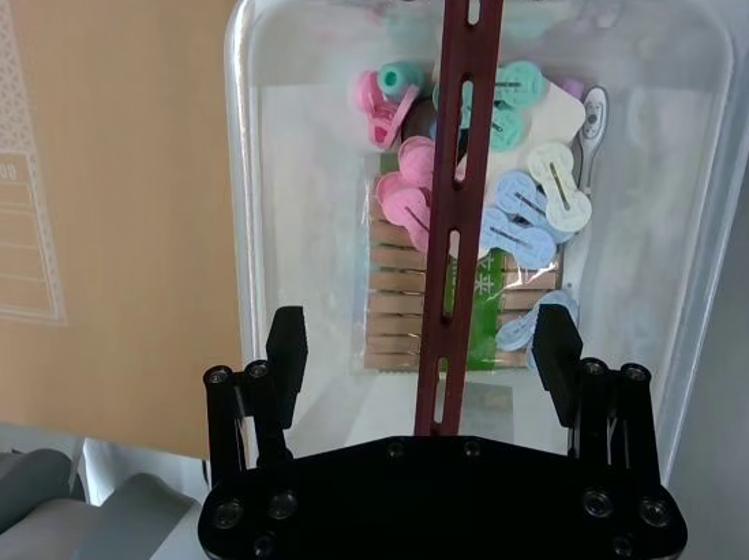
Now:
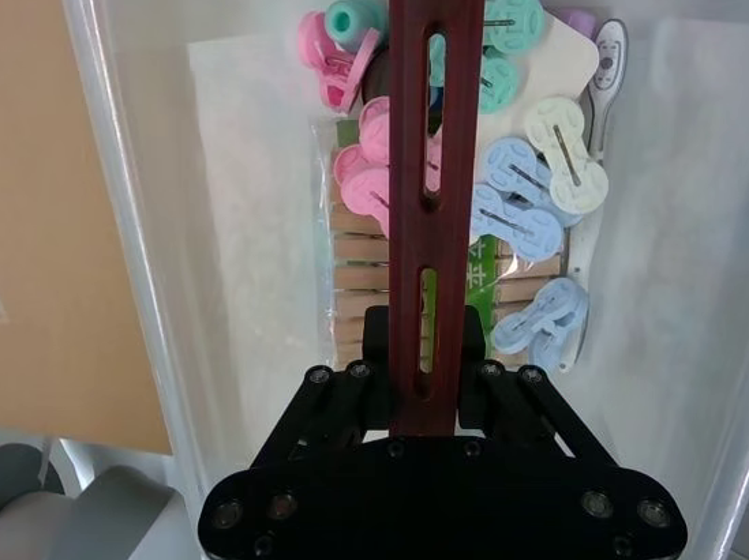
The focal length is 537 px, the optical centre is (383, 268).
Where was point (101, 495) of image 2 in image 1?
[125, 502]
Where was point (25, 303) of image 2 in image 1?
[85, 310]
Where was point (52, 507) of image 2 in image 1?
[78, 513]
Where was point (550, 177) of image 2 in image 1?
[546, 203]
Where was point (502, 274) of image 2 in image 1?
[507, 285]
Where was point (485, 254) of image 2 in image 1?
[493, 267]
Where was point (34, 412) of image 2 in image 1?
[76, 414]
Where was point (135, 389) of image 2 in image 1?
[174, 395]
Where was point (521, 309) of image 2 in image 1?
[522, 316]
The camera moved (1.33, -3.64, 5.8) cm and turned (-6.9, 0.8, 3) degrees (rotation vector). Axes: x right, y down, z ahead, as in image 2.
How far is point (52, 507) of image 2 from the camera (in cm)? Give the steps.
Match in image 1: (78, 513)
Lens distortion: small
With the camera's turn undone = (78, 513) rotated by (6.9, -0.8, -3) degrees = (94, 455)
Parallax in y = 455 − 507 = -52 px
Pixels from centre = 455 − 268 = 187 px
Depth = (focal length × move down − pixels from centre × move ahead) / parallax = (537 × (-3.64) − 187 × 5.8) / (-52) = (-1954.68 − 1084.6) / (-52) = -3039.28 / (-52) = 58.4 cm
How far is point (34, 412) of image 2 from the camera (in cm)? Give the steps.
Match in image 1: (76, 414)
Lens distortion: small
With the camera's turn undone = (76, 414) rotated by (6.9, -0.8, -3) degrees = (81, 363)
Parallax in y = 363 − 412 = -49 px
Pixels from centre = 363 − 268 = 95 px
Depth = (focal length × move down − pixels from centre × move ahead) / parallax = (537 × (-3.64) − 95 × 5.8) / (-49) = (-1954.68 − 551) / (-49) = -2505.68 / (-49) = 51.1 cm
